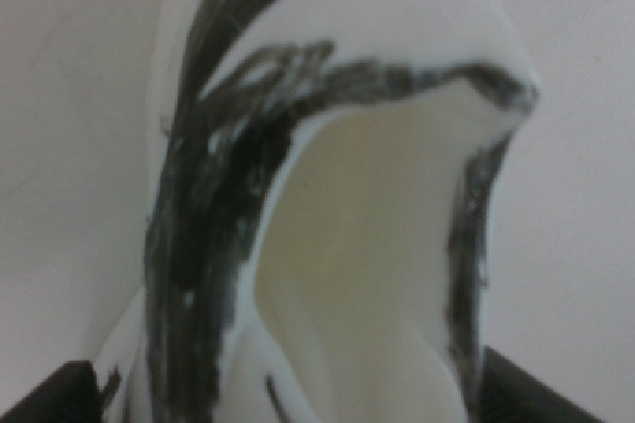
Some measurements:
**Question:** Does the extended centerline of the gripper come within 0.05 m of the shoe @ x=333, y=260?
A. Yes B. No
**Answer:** A

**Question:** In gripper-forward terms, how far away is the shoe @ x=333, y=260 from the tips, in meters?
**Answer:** 0.011 m

